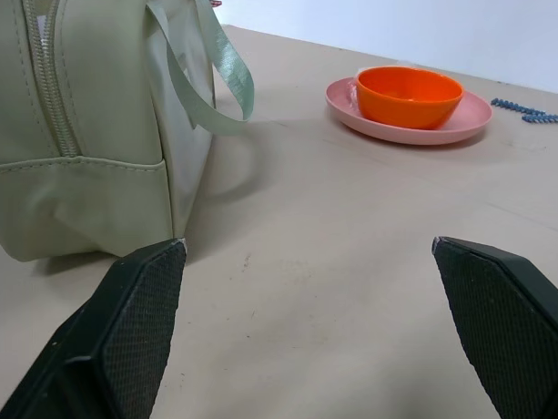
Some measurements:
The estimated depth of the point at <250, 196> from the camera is 29.0 cm.
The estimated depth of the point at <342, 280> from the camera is 21.8 cm.
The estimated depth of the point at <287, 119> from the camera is 42.0 cm.
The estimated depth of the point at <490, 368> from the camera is 7.6 cm.
